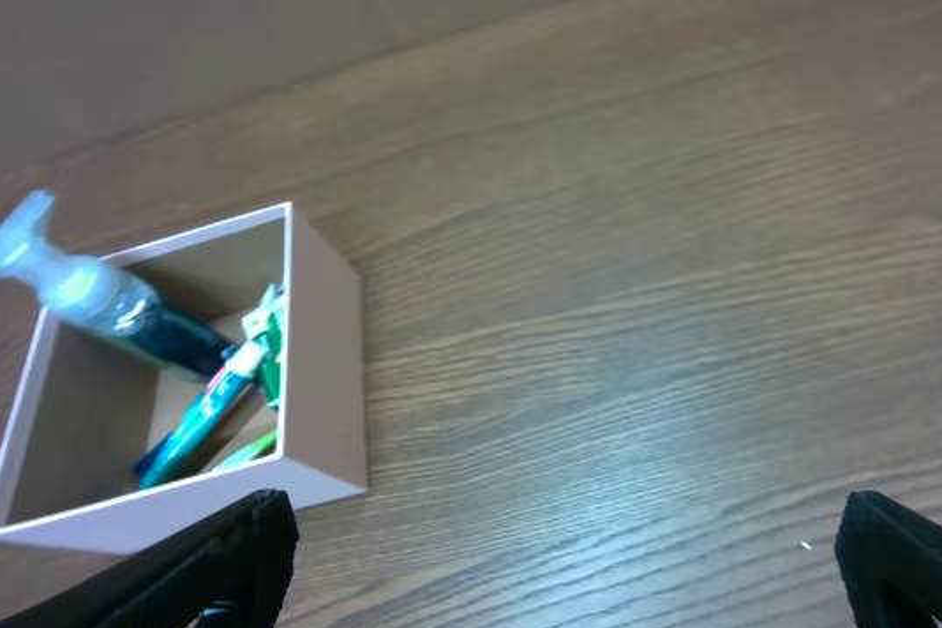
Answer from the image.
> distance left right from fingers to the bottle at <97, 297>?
Left: 302 millimetres.
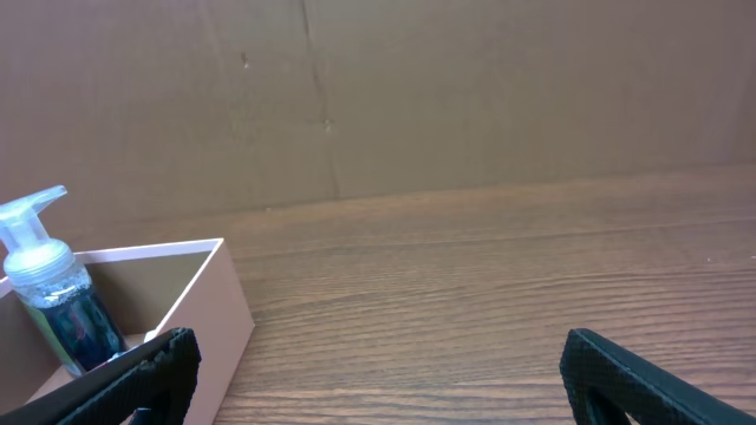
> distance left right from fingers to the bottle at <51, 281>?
Left: 259 millimetres.
